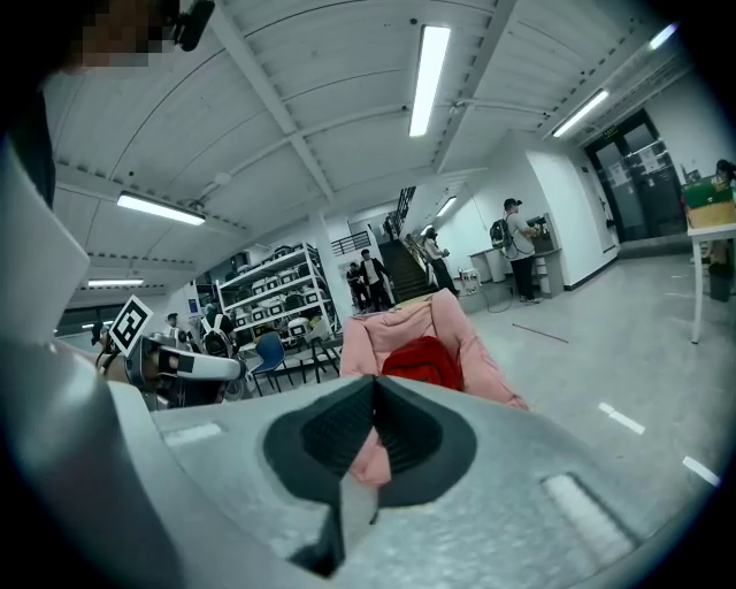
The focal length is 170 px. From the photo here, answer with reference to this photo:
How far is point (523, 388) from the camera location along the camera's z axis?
0.974 m

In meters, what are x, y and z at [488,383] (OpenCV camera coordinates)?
(0.374, 0.303, 0.468)

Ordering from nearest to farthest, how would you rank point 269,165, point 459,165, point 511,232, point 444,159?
point 269,165 < point 511,232 < point 444,159 < point 459,165

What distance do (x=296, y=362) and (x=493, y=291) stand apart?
12.585 ft

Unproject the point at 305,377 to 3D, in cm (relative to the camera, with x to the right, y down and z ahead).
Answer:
(-95.5, 122.8, 221.6)

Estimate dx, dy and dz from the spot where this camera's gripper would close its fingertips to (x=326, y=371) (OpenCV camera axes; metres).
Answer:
(-0.680, 1.118, 2.257)

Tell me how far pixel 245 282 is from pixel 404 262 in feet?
14.762

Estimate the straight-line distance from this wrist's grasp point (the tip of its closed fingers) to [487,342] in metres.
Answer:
2.277

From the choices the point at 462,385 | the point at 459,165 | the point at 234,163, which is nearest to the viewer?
the point at 462,385

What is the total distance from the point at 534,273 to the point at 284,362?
160.80 inches

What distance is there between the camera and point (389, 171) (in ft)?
9.331

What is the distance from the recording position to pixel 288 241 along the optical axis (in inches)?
174.43

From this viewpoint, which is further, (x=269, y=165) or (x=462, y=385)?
(x=269, y=165)

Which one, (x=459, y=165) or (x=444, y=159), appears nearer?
(x=444, y=159)

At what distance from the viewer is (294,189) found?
2.511 meters

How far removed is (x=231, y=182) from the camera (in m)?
1.756

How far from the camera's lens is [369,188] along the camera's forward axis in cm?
297.1

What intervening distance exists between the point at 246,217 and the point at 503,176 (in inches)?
195.06

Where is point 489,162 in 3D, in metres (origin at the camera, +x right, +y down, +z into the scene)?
(2.396, -2.645, 2.723)

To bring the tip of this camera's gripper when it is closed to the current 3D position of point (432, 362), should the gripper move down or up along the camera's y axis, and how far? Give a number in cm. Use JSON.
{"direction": "down", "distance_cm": 25.0}

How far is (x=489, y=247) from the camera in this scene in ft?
12.351

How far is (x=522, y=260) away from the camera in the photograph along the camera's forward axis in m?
2.193

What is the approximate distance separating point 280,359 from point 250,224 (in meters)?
2.680

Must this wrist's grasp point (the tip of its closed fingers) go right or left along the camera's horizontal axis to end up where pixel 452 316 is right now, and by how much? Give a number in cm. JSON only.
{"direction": "right", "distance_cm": 38.8}

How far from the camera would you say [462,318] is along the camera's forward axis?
0.763m

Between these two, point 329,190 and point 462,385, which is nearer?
point 462,385

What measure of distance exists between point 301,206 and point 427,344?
10.993 ft
